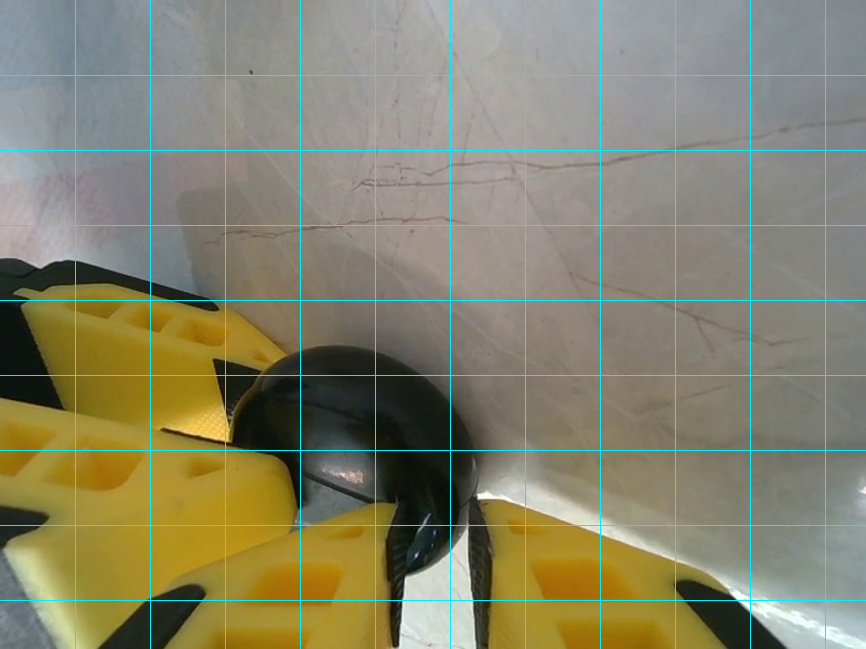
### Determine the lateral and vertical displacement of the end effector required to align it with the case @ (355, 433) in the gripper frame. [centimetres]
1.4cm to the left; 1.6cm up

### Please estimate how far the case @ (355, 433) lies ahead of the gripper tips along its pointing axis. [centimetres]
0.6cm

